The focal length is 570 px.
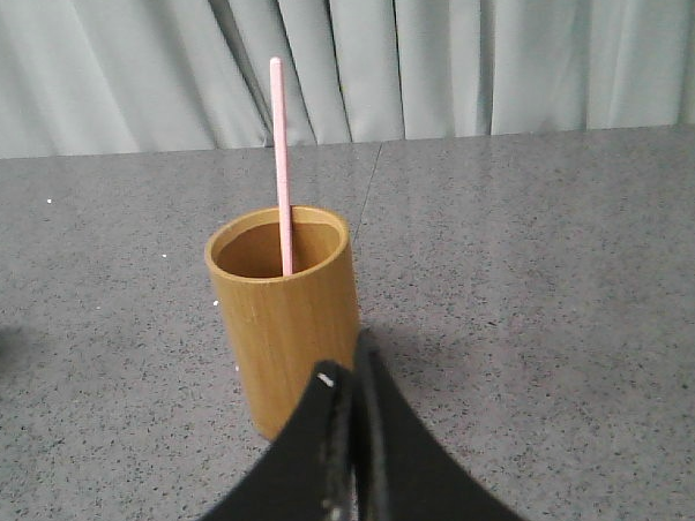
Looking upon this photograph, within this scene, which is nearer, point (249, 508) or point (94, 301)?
point (249, 508)

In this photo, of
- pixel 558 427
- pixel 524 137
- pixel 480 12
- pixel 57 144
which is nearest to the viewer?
pixel 558 427

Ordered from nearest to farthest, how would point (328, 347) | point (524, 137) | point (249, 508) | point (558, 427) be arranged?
point (249, 508) < point (328, 347) < point (558, 427) < point (524, 137)

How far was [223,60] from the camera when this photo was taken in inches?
27.68

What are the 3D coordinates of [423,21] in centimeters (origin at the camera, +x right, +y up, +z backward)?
(8.7, 27.7, -65.7)

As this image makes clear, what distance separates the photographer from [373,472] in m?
0.08

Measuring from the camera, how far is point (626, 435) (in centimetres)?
34.2

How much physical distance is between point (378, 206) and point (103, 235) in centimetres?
30.3

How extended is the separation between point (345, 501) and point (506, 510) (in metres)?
0.03

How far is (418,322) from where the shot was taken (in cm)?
44.6

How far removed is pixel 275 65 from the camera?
33.7 centimetres

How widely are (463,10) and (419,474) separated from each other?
676 millimetres

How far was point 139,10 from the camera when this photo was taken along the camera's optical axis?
0.70m

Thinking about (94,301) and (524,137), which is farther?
(524,137)

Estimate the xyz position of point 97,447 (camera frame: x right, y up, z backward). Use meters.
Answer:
(-0.165, -0.124, -0.379)

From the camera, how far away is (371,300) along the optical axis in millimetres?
474

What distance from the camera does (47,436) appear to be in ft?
1.29

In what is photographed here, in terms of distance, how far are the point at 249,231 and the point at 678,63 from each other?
559 mm

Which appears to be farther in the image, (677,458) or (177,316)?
(177,316)

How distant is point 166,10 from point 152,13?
1.9 cm

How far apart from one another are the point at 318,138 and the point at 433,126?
0.15 m

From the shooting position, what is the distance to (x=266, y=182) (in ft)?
2.25

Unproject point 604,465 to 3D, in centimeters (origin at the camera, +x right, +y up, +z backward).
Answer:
(14.5, -11.5, -32.8)
